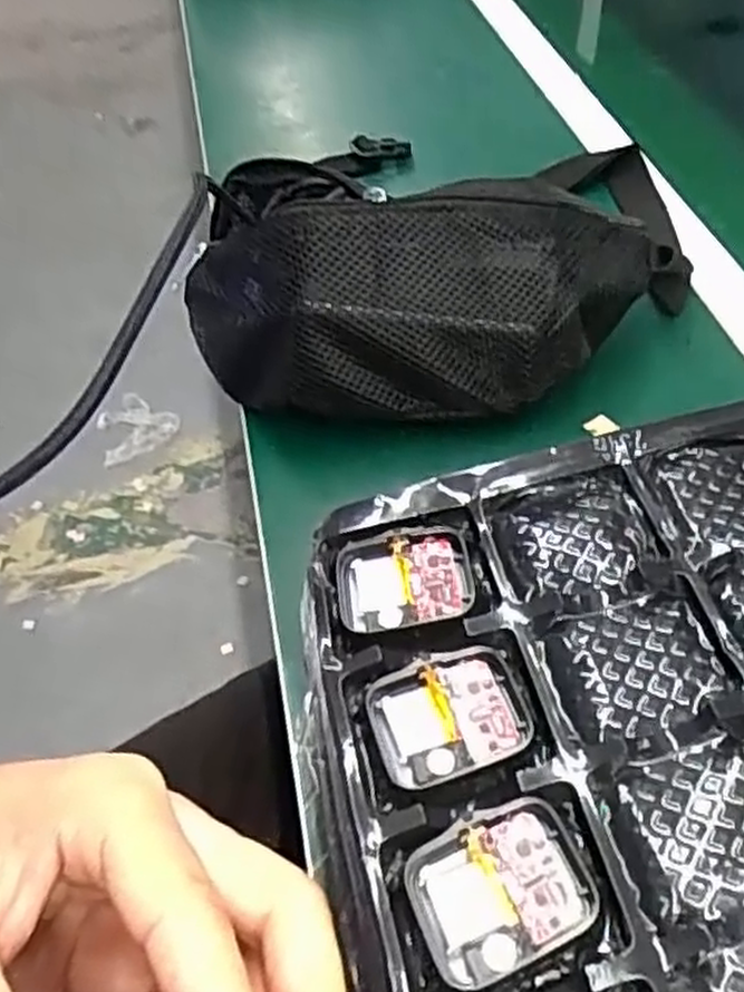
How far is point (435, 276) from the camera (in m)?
0.427
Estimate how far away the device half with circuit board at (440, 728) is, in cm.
24.6
